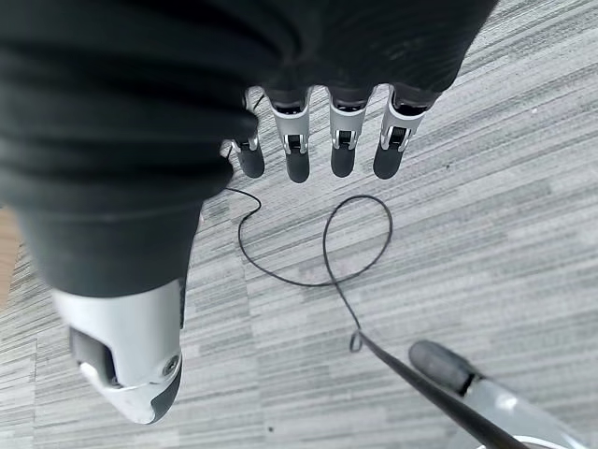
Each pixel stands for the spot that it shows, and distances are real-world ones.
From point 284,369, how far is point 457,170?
55.0 centimetres

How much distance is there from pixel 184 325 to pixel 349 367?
469mm

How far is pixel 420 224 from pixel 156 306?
0.604 m

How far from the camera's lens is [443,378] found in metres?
0.514

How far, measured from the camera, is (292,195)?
2.456ft

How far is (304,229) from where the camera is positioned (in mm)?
713

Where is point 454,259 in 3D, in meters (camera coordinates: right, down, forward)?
(0.316, 0.036, 0.547)

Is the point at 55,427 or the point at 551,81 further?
the point at 55,427

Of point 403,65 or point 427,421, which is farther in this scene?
point 427,421

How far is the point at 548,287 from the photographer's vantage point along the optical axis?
1.560ft

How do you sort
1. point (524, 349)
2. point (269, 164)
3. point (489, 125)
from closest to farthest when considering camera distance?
point (524, 349) → point (489, 125) → point (269, 164)

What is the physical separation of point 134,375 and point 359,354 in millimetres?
592

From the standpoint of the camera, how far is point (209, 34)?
5.0 centimetres

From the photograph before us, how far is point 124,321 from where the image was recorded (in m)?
0.062

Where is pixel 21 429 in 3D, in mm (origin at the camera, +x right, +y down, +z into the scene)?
(-997, 722, 1105)

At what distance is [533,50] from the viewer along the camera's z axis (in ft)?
1.823

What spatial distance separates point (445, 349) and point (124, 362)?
1.914 ft

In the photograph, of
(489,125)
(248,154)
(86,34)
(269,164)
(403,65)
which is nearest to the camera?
(86,34)

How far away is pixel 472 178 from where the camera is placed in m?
0.560

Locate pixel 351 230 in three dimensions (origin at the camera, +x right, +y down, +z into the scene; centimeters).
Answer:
(15.1, -2.1, 65.4)

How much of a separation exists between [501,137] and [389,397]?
20.90 inches

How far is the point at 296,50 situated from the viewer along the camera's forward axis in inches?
2.67
